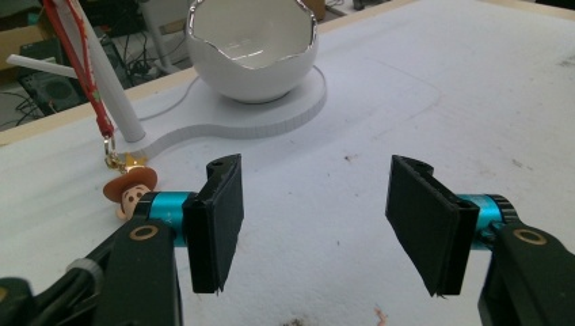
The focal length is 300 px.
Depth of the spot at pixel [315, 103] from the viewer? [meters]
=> about 0.317 m
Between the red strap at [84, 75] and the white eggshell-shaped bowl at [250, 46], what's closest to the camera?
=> the red strap
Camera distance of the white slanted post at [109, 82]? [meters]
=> about 0.247 m
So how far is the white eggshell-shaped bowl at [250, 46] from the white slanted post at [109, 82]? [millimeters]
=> about 164 mm
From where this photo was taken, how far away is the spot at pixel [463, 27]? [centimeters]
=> about 47.2 cm
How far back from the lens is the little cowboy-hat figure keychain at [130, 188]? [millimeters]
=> about 230 mm
